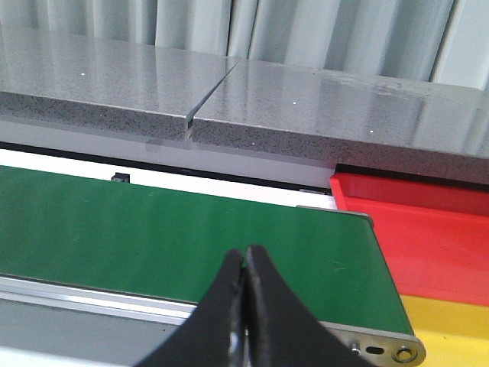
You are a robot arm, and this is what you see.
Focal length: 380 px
Suppose you trimmed away the left half of the picture. Would most of the green conveyor belt located at (85, 232) remain?
no
Shifting the gripper to the camera's left: is that moving closer to the green conveyor belt located at (85, 232)?
yes
